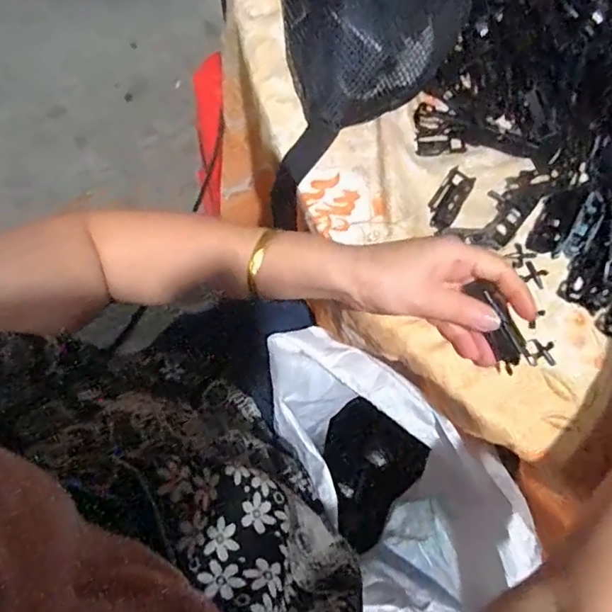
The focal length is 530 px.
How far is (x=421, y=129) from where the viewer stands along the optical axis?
0.418 meters

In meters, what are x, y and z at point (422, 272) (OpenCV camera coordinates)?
(0.075, -0.022, 0.340)

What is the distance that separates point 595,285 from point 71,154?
1.228 m

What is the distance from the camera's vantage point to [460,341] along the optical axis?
0.371m

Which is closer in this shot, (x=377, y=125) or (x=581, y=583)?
(x=581, y=583)

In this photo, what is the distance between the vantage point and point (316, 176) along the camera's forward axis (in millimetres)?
415

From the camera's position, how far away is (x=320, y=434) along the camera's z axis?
0.898 m

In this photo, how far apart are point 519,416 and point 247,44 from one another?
36.6 cm

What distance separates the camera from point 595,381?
377mm

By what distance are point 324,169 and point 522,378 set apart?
0.216 m

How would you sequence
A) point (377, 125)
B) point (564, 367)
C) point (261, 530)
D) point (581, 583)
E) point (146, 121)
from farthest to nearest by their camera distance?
point (146, 121) → point (377, 125) → point (564, 367) → point (261, 530) → point (581, 583)

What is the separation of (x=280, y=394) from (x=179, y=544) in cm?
26.4

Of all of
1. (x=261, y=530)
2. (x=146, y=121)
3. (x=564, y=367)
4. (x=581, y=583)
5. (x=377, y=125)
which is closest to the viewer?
(x=581, y=583)

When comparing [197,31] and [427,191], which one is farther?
[197,31]

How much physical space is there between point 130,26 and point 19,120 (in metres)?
0.361

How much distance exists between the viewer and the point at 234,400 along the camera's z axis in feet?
1.789

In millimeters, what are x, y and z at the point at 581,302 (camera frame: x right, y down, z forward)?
(203, -3, 388)

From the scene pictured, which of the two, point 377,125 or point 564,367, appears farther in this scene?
point 377,125

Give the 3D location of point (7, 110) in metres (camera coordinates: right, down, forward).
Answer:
(-0.728, -0.477, 1.284)

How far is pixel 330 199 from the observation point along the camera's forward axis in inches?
16.16

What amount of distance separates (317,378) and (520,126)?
0.327 m

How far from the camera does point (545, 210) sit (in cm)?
40.2

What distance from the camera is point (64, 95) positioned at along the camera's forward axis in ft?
4.247
